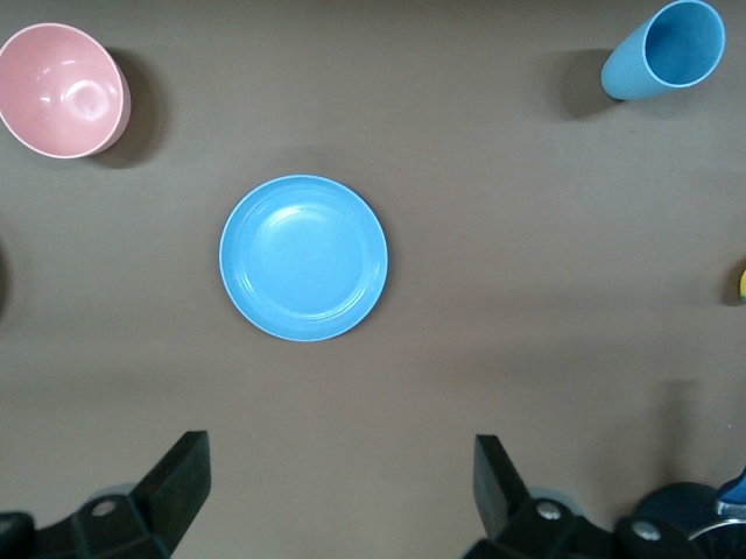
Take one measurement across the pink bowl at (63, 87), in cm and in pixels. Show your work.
Physical span ≈ 13.6 cm
Opposite edges: (65, 25), (65, 157)
Span in the image = 157 - 25 = 132 px
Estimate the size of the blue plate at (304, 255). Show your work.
Physical span ≈ 20.0 cm
Opposite edges: (219, 257), (387, 257)
Span in the image = 387 - 219 = 168 px
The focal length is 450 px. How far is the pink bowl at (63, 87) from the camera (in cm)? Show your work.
Depth = focal length · physical span / span in the image = 450 · 13.6 / 132 = 46.4 cm
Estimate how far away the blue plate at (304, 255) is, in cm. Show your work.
Depth = focal length · physical span / span in the image = 450 · 20.0 / 168 = 53.6 cm
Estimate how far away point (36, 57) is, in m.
0.487
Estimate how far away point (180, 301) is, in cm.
56.3
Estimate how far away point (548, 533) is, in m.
0.097
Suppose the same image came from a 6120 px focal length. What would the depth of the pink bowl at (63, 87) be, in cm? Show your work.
Depth = focal length · physical span / span in the image = 6120 · 13.6 / 132 = 630.5 cm
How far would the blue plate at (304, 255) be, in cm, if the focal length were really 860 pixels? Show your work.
Depth = focal length · physical span / span in the image = 860 · 20.0 / 168 = 102.4 cm
